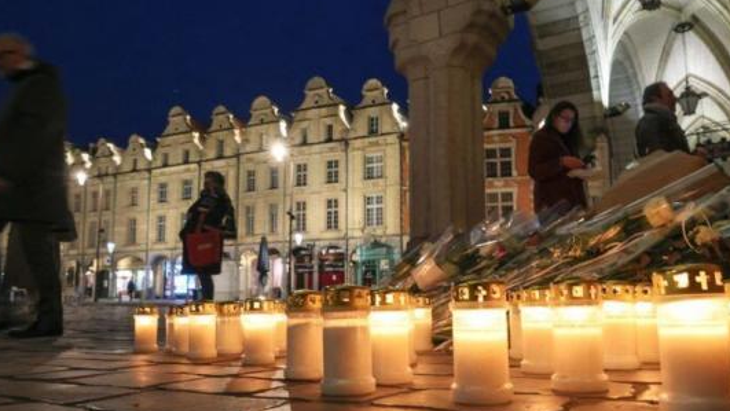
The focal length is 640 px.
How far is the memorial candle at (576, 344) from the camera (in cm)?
209.8
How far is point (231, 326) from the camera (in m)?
3.424
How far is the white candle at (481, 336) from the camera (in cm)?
193.8
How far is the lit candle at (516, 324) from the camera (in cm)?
320.7
